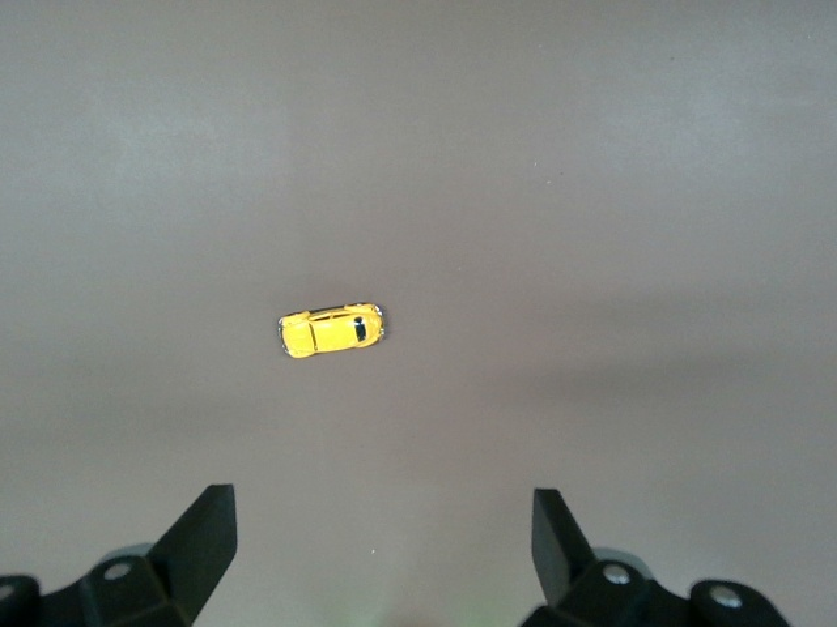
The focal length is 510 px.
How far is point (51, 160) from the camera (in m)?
0.52
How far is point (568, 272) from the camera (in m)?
0.55
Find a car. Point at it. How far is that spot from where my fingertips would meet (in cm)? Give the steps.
Where the fingertips would meet: at (388, 499), depth ~ 16.4 cm
Car: at (330, 329), depth ~ 52.4 cm
Forward = object depth - fingertip depth = 52.4 - 16.4 = 36.0 cm
Right of the fingertips ~ -8.4 cm
Down from the fingertips ~ -4.5 cm
Straight-line distance = sqrt(forward**2 + right**2 + down**2) = sqrt(36.0**2 + (-8.4)**2 + (-4.5)**2) = 37.2 cm
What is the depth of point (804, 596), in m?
0.64
